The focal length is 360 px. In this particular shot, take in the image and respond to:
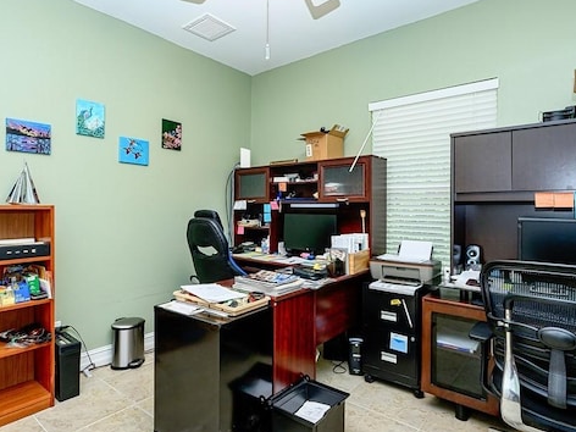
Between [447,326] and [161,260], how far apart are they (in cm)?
243

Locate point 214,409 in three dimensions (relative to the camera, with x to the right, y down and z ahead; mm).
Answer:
(-338, 870, 1571)

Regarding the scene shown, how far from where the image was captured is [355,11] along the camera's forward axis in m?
3.02

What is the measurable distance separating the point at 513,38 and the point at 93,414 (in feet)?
12.8

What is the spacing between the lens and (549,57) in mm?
2696

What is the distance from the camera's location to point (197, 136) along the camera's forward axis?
3659 mm

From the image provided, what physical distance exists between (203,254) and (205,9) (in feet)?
6.51

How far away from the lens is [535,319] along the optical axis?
1624mm

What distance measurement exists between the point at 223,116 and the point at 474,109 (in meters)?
2.40

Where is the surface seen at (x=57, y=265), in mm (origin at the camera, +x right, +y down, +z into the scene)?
(-1763, 378, 2560)

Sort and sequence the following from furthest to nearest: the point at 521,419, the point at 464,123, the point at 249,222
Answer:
the point at 249,222 → the point at 464,123 → the point at 521,419

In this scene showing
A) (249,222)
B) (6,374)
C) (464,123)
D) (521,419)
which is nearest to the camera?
(521,419)

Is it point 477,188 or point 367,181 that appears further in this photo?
point 367,181

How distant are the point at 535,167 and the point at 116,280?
3.13 meters

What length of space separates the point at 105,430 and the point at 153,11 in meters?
3.08

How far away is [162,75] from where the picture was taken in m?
3.31

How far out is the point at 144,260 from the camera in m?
3.18

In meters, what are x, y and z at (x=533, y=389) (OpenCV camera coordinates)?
(1.03, 0.74, 1.63)

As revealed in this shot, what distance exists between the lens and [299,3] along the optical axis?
9.31 ft

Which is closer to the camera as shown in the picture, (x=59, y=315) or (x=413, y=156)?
(x=59, y=315)

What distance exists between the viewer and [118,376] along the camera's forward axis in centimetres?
266

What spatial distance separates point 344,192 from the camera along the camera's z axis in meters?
3.24
